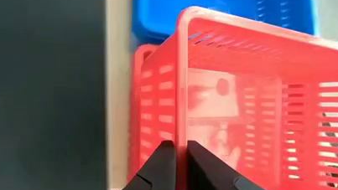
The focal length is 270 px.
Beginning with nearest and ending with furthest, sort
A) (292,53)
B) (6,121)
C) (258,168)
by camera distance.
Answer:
(292,53), (258,168), (6,121)

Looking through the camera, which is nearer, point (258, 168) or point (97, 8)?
point (258, 168)

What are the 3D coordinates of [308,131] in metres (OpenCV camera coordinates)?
(0.101, 0.027, 0.200)

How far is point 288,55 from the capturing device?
167 millimetres

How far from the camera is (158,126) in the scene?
130 mm

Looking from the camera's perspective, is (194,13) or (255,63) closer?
(194,13)

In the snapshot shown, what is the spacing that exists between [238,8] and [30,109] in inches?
10.87

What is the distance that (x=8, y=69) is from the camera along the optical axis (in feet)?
1.105

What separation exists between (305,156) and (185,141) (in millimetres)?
139

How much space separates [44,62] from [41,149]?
0.374ft

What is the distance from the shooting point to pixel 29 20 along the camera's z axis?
36.1cm

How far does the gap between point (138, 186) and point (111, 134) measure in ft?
0.553

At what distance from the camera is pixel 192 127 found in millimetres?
190

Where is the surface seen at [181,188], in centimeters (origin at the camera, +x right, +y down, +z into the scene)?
(0.4, 3.3, 9.6)

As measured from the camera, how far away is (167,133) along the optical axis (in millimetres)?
120

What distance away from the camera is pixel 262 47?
0.156 meters

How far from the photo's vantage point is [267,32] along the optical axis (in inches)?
5.36
